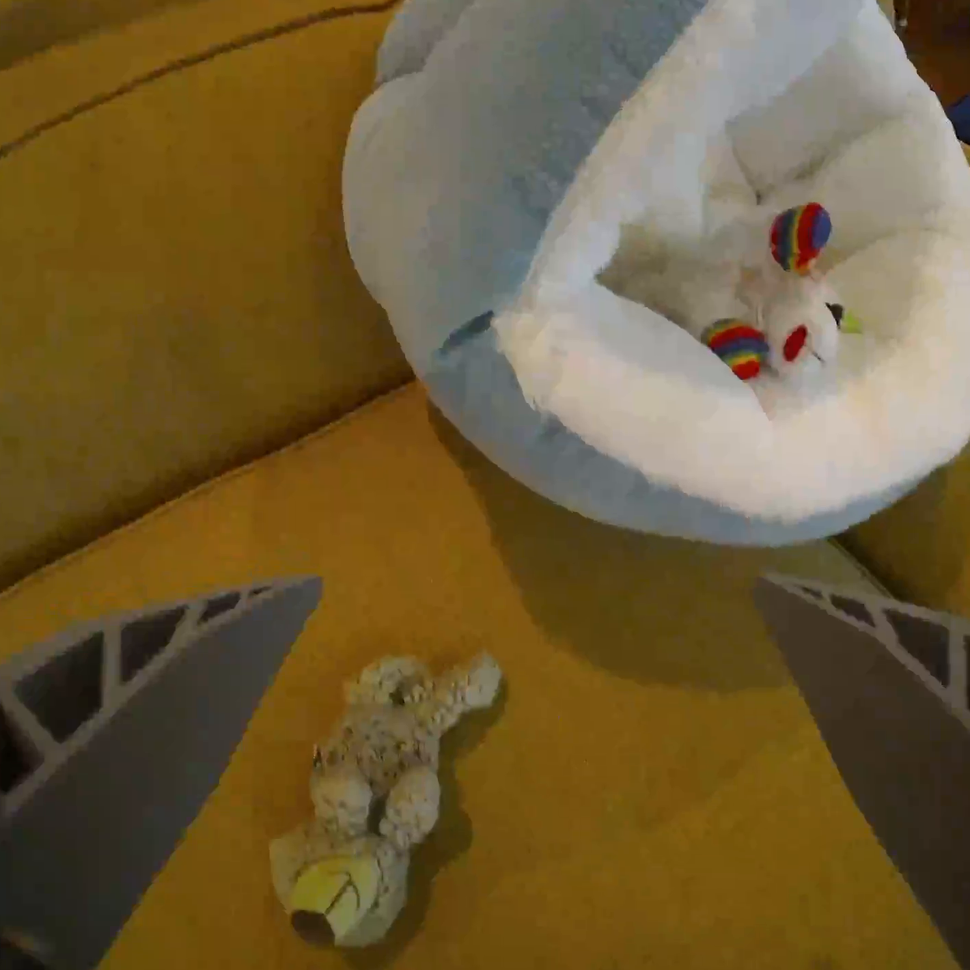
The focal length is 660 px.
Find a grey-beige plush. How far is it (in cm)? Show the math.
Pixel: (380, 794)
Edges: (317, 921), (430, 668)
Size in the image = √((430 − 317)² + (921 − 668)²) = 277 px
True size ≈ 11.9 cm
Distance from the camera = focal length × true size / size in the image = 660 × 11.9 / 277 = 28.4 cm
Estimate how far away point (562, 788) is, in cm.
31.7
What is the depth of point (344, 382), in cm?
47.7
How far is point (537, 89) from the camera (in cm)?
21.0
